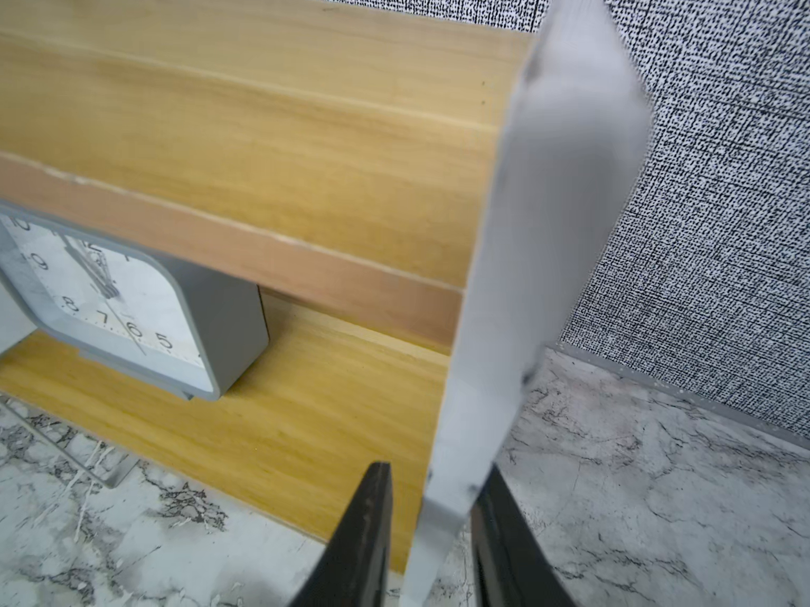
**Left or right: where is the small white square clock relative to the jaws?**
Left

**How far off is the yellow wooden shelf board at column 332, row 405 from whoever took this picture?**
21.7 centimeters

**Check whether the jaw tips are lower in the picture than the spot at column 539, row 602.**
No

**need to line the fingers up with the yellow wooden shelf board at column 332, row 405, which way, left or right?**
Left

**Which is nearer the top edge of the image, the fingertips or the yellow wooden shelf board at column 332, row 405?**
The yellow wooden shelf board at column 332, row 405

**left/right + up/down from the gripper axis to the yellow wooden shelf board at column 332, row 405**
6.2 centimeters left; 7.3 centimeters down

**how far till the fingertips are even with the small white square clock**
8.9 centimeters

